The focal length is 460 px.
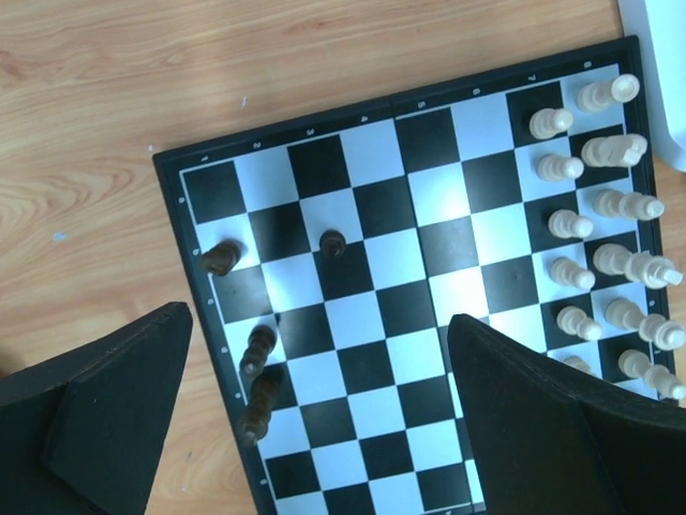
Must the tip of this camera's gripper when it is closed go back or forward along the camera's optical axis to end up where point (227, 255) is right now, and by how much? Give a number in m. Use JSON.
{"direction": "forward", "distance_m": 0.102}

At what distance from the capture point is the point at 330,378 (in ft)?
0.953

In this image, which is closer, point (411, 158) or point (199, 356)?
point (411, 158)

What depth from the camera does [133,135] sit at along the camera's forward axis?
27.7 cm

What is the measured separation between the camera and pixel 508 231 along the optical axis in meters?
0.279

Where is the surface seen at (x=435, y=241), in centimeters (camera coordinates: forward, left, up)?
(27.8, -5.5, 0.9)

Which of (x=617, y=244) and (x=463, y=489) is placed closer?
(x=617, y=244)

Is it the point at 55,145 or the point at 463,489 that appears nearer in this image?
the point at 55,145

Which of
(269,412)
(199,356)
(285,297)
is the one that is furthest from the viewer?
(199,356)

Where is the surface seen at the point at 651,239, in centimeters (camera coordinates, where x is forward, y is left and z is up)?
(28.4, -18.4, 1.0)

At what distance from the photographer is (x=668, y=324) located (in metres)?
0.246

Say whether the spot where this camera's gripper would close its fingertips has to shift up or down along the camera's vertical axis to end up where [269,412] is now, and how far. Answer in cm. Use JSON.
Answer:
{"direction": "down", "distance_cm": 6.8}

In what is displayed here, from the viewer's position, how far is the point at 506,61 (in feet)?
0.913

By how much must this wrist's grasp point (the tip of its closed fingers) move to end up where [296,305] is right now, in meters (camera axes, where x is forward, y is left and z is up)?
(0.133, 0.021, -0.009)

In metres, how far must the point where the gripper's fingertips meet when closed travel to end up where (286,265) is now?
0.132

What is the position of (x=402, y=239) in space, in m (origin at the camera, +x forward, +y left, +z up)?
(0.277, -0.035, 0.010)

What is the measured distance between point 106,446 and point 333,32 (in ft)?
0.826

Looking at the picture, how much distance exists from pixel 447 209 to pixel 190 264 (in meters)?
0.157

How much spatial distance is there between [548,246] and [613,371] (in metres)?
0.093

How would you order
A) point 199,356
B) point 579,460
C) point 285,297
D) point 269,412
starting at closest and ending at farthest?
1. point 579,460
2. point 269,412
3. point 285,297
4. point 199,356

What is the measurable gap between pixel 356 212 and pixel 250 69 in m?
0.106

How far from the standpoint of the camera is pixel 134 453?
0.345ft

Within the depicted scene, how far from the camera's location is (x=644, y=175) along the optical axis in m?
0.277

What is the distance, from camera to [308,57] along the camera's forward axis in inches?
10.76

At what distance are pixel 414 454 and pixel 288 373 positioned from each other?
0.323 ft

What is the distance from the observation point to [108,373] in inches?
3.58

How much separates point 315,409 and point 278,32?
0.231m
